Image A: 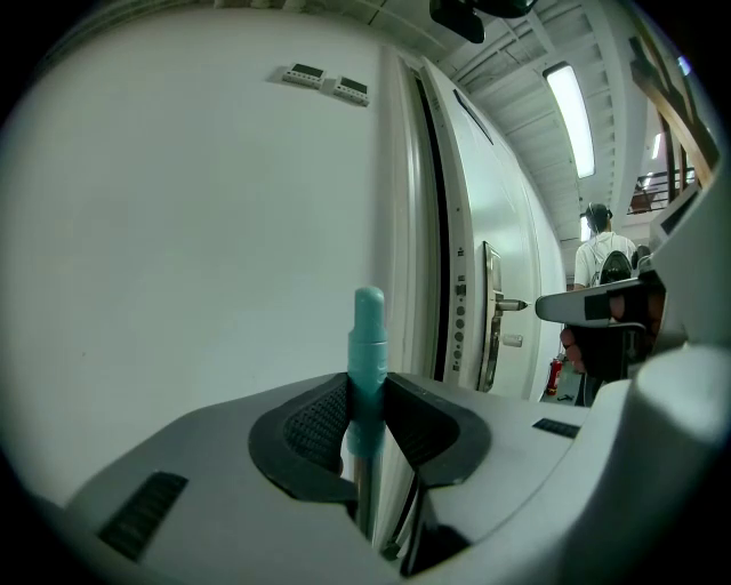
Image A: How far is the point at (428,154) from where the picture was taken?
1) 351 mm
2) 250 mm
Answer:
1)
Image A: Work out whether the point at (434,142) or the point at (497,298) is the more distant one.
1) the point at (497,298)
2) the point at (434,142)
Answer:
2)
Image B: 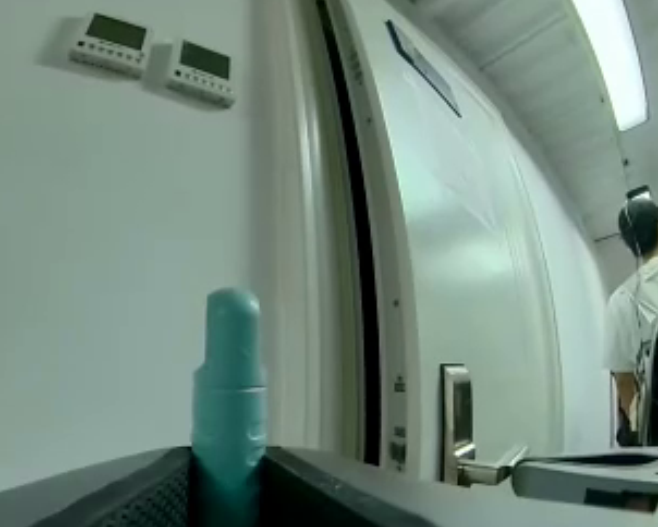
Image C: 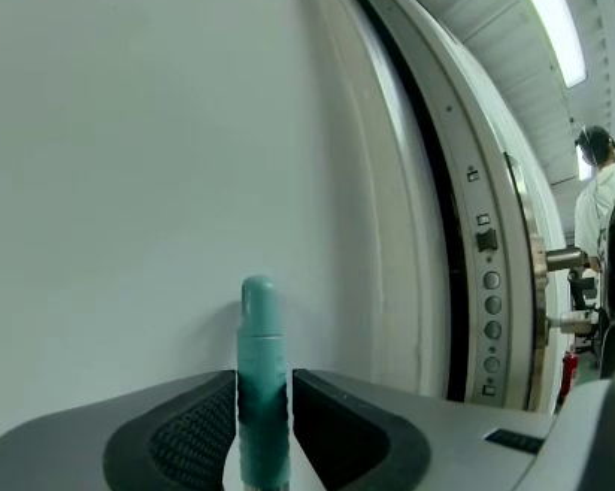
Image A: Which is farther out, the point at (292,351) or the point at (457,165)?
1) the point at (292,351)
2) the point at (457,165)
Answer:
2)
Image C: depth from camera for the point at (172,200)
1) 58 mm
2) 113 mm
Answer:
2)
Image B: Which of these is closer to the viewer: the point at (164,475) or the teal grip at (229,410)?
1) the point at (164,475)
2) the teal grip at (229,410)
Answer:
1)
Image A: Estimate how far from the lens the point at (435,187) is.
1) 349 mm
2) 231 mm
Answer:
1)
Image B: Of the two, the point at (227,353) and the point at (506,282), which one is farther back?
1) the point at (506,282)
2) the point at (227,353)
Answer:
1)
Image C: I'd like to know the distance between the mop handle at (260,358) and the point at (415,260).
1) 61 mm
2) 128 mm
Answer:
2)
